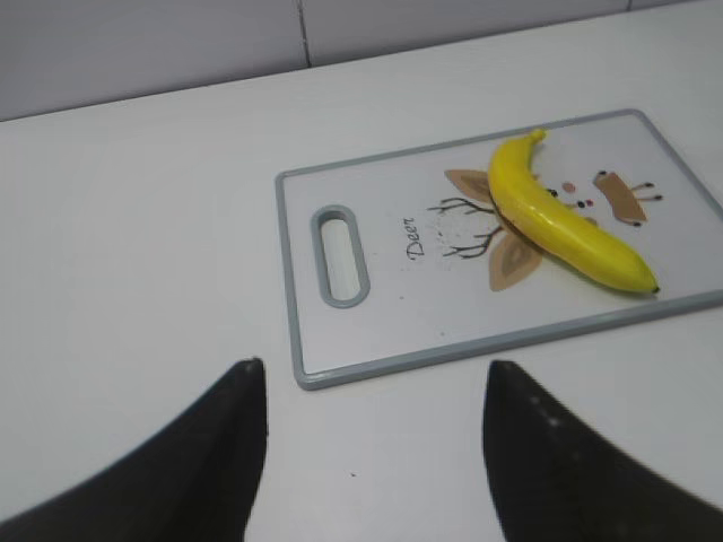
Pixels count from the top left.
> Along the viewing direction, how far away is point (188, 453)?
8.1cm
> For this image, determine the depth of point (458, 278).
44.6cm
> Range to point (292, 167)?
55.2cm
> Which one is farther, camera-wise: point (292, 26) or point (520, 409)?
Point (292, 26)
